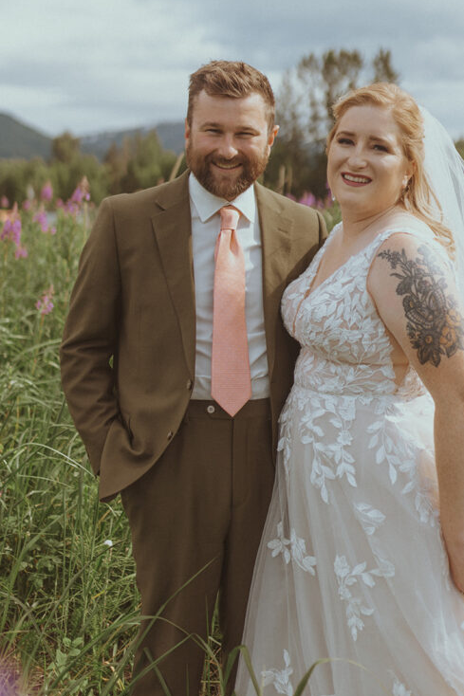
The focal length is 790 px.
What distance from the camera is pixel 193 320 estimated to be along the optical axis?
247 cm

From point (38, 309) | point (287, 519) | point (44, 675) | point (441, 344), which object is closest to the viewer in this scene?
point (441, 344)

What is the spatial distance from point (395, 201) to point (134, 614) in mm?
1730

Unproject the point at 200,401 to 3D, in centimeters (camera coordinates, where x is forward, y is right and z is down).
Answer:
(250, -10, 17)

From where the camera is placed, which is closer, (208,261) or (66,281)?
(208,261)

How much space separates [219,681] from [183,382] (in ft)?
4.37

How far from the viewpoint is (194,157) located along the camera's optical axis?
98.7 inches

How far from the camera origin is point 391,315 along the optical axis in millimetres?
2132

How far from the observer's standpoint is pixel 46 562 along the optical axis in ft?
11.2

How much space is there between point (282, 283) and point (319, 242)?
31 centimetres

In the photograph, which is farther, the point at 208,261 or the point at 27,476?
the point at 27,476

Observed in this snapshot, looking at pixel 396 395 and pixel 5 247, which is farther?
pixel 5 247

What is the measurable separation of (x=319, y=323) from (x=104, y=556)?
1665mm

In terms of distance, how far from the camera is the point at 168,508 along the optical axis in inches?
99.6

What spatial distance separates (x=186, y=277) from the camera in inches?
98.5

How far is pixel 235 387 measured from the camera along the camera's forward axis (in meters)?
2.46

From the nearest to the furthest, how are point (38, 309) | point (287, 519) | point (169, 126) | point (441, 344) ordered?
point (441, 344) → point (287, 519) → point (38, 309) → point (169, 126)

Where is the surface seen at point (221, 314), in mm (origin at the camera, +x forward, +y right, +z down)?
(2488, -33, -107)

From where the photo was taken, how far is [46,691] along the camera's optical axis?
2.09m

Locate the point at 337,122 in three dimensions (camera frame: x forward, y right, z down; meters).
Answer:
(2.43, 0.33, -0.70)

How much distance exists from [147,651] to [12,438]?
1.68 meters

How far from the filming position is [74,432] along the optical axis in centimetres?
393

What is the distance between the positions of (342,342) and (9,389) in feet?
7.59
